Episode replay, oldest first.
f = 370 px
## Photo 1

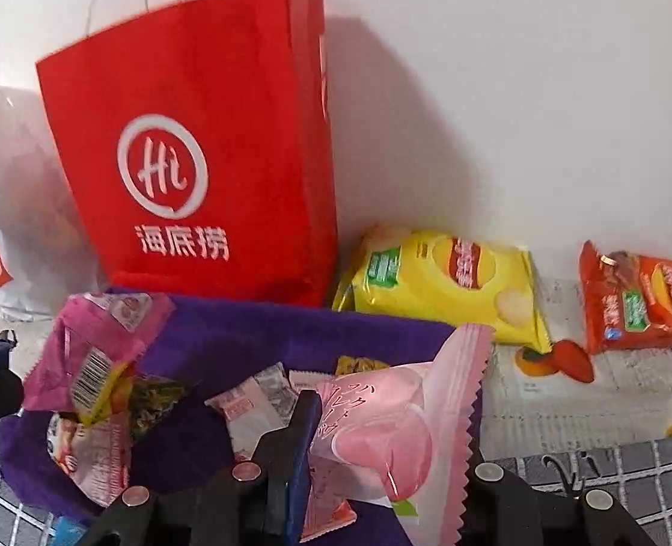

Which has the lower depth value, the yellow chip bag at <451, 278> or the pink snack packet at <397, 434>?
The pink snack packet.
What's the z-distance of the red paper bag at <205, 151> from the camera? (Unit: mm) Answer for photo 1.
228 mm.
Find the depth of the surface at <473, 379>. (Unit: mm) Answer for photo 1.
74 mm.
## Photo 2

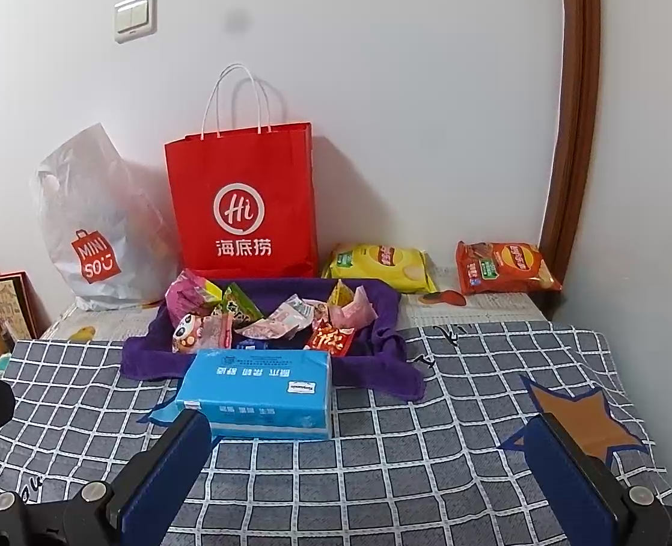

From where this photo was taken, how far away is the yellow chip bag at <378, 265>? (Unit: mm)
619 mm.
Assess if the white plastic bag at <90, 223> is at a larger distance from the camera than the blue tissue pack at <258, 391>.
Yes.
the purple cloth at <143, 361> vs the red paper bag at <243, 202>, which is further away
The red paper bag.
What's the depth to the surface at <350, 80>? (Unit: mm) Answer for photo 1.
288 mm.
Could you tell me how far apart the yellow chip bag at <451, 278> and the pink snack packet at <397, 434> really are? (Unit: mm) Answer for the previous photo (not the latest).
244 mm.
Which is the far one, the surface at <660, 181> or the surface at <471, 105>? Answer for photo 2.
The surface at <471, 105>.
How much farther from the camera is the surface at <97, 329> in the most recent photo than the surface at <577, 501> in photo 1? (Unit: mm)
476 mm.
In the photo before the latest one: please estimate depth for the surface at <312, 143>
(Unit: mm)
239 mm.
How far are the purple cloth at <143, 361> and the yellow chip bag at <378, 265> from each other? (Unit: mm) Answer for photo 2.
394 mm.
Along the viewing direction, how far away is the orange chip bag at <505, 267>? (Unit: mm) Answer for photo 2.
616 mm.
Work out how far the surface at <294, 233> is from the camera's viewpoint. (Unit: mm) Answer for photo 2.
568 mm.
